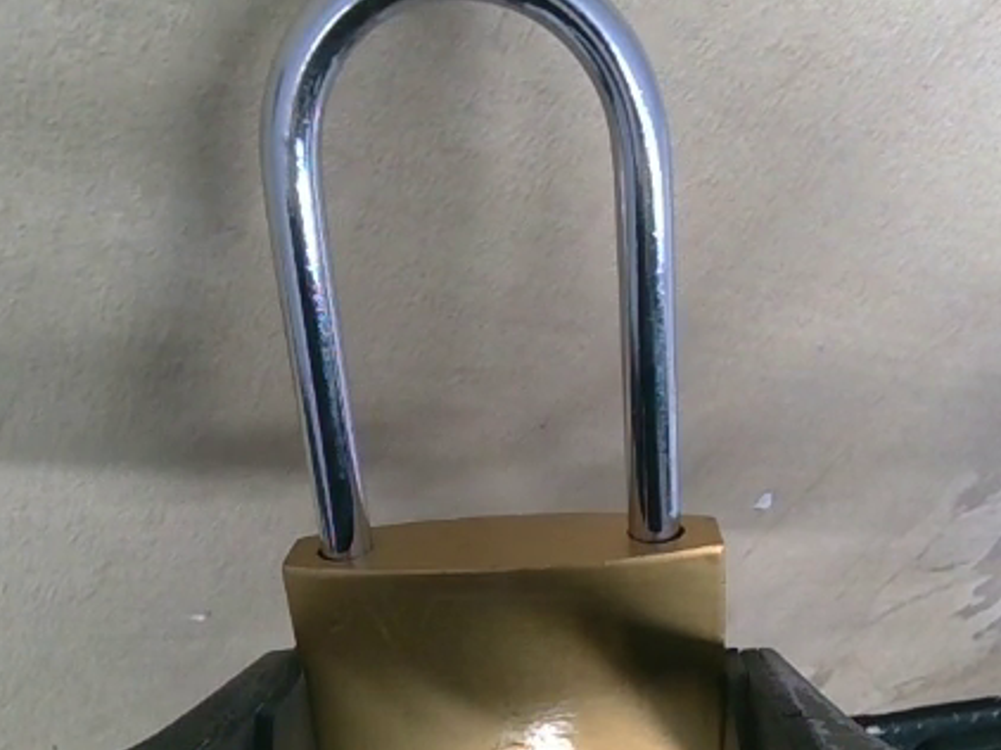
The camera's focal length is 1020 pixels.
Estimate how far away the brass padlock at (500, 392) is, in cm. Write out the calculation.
Real span ≈ 4.5 cm
Opposite edges: (301, 402), (673, 384)
Apparent span = √((673 − 301)² + (402 − 384)²) = 372 px
Depth = focal length × real span ÷ apparent span = 1020 × 4.5 ÷ 372 = 12.3 cm
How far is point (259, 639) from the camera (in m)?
0.193
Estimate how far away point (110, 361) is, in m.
0.139
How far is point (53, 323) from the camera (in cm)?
13.2
